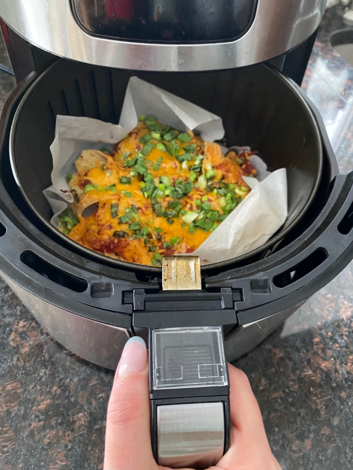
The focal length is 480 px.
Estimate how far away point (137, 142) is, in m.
0.436
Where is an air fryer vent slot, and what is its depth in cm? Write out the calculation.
Location: (54, 272)
Edges: (20, 255), (86, 289)
Size in pixels = √((86 - 20)² + (289 - 255)²) = 74 px
True size ≈ 4.0 cm
Distance from the camera = focal length · true size / size in pixels = 480 · 4.0 / 74 = 25.9 cm
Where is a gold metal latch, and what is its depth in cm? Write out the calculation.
Location: (181, 273)
Edges: (162, 272), (200, 274)
Size in pixels = √((200 - 162)² + (274 - 272)²) = 38 px
True size ≈ 2.0 cm
Distance from the camera = focal length · true size / size in pixels = 480 · 2.0 / 38 = 25.3 cm
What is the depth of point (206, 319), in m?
0.232
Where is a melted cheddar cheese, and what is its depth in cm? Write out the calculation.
Location: (153, 194)
Edges: (60, 220), (251, 166)
Size in pixels = √((251 - 60)² + (220 - 166)²) = 198 px
True size ≈ 17.2 cm
Distance from the camera = focal length · true size / size in pixels = 480 · 17.2 / 198 = 41.7 cm
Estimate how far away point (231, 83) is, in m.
0.395
